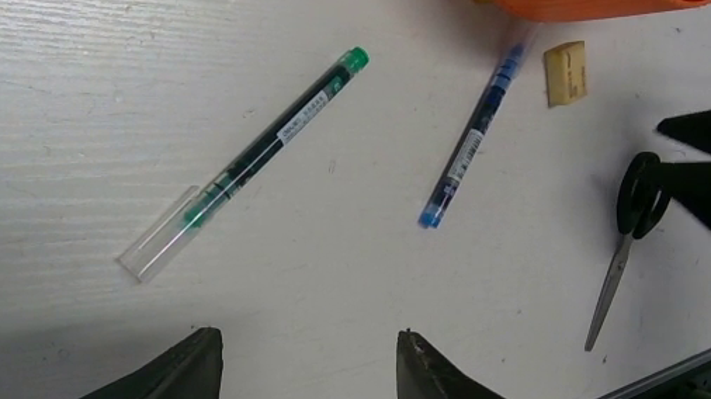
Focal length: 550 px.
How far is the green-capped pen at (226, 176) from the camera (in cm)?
24.2
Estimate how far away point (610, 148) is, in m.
0.387
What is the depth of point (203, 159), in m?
0.227
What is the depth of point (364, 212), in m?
0.280
